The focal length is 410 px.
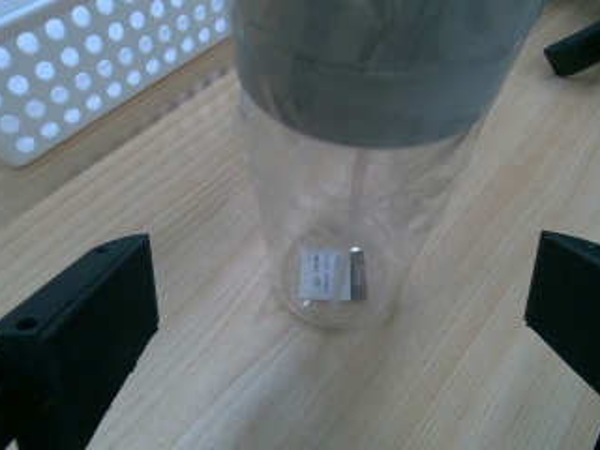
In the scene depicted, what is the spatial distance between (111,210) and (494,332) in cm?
19.1

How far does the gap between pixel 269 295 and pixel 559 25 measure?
0.948 feet

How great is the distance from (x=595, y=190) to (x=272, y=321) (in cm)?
18.3

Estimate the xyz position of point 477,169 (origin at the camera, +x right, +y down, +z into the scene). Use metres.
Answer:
(0.097, -0.030, 0.222)

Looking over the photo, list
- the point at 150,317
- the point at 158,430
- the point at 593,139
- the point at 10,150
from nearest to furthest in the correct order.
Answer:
the point at 150,317
the point at 158,430
the point at 10,150
the point at 593,139

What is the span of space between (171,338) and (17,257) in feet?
0.29

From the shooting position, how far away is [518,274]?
0.622 ft

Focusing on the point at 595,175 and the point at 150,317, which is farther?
the point at 595,175

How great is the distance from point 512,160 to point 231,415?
194mm

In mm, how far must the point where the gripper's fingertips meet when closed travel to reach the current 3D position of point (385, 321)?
78

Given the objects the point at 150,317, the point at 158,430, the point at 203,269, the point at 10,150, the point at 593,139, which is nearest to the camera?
the point at 150,317

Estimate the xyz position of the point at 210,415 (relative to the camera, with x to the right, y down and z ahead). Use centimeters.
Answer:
(-3.5, 7.4, 15.7)

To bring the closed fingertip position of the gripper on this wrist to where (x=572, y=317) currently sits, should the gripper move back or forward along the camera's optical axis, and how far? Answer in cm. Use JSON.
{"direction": "back", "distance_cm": 3.5}

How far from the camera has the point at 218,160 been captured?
225 mm

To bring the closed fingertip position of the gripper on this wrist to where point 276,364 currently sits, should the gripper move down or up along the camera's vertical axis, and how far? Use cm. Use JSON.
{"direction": "down", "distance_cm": 5.0}

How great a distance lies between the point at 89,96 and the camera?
22.5 centimetres

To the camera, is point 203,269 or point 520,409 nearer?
point 520,409

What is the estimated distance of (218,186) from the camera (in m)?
0.22

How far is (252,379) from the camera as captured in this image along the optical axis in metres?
0.16

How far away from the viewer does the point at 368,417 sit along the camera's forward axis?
157 mm

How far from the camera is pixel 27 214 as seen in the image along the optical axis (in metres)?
0.21

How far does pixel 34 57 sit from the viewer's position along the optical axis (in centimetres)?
19.0

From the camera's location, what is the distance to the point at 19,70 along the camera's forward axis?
0.619ft

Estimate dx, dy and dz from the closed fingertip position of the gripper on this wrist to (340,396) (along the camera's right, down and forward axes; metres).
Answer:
(0.007, 0.060, 0.047)

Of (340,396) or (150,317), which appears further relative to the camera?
(340,396)

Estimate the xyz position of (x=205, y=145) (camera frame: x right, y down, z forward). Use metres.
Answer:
(-0.054, -0.045, 0.232)
